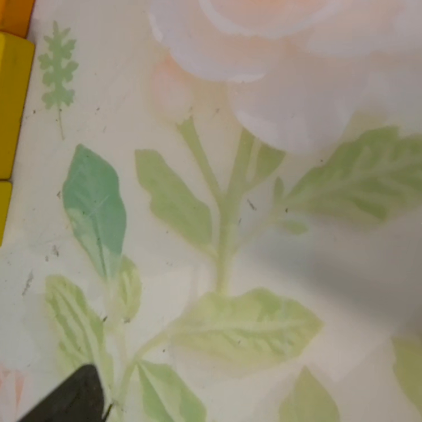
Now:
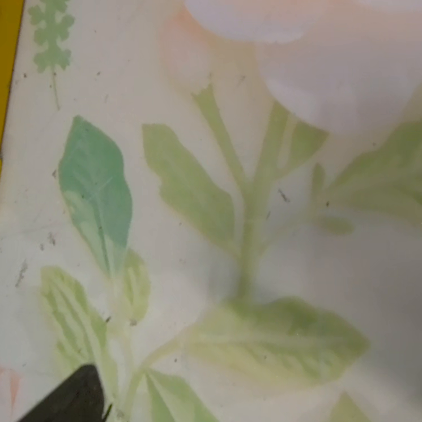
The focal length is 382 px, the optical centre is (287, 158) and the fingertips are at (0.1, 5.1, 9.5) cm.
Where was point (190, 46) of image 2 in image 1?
[174, 86]
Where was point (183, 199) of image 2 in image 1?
[169, 211]
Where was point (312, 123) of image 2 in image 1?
[273, 145]
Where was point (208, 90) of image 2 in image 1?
[189, 121]
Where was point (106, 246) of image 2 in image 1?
[103, 254]
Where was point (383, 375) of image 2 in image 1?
[335, 350]
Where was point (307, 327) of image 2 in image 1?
[273, 313]
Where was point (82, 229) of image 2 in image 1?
[82, 241]
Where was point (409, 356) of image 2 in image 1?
[355, 332]
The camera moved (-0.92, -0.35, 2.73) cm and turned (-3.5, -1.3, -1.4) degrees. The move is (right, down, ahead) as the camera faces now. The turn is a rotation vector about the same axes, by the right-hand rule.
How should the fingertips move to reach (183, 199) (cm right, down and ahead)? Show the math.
Match in image 1: (169, 211)
Lens distortion: small
With the camera's turn undone = (169, 211) rotated by (3.5, 1.3, 1.4) degrees = (178, 184)
Shift in y = 184 - 199 = -15 px
Pixels from centre = 184 - 158 = 26 px
Depth = (focal length · move down - pixels from centre · move ahead) / shift = (382 · (-0.35) - 26 · 2.73) / (-15) = (-133.7 - 70.98) / (-15) = -204.68 / (-15) = 13.6 cm
Right of the camera = (x - centre x) · depth / focal length = (183 - 287) · 13.6 / 382 = -3.7 cm
Down from the camera = (y - centre y) · depth / focal length = (199 - 158) · 13.6 / 382 = 1.5 cm
Offset = (right, down, depth) - fingertips = (-3.7, 1.5, 13.6) - (0.1, 5.1, 9.5) = (-3.8, -3.6, 4.1) cm
If I closed now, would that point be between the fingertips? no
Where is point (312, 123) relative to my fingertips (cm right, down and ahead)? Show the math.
Match in image 1: (273, 145)
Lens distortion: small
With the camera's turn undone = (273, 145) rotated by (3.5, 1.3, 1.4) degrees = (282, 121)
Shift in x = 282 - 312 = -30 px
Pixels from centre = 282 - 287 = -5 px
Depth = (focal length · move right - pixels from centre · move ahead) / shift = (382 · (-0.92) - (-5) · 2.73) / (-30) = (-351.44 - (-13.65)) / (-30) = -337.79 / (-30) = 11.3 cm
Right of the camera = (x - centre x) · depth / focal length = (312 - 287) · 11.3 / 382 = 0.7 cm
Down from the camera = (y - centre y) · depth / focal length = (123 - 158) · 11.3 / 382 = -1.0 cm
Offset = (right, down, depth) - fingertips = (0.7, -1.0, 11.3) - (0.1, 5.1, 9.5) = (0.6, -6.1, 1.8) cm
If I closed now, would that point be between the fingertips? no
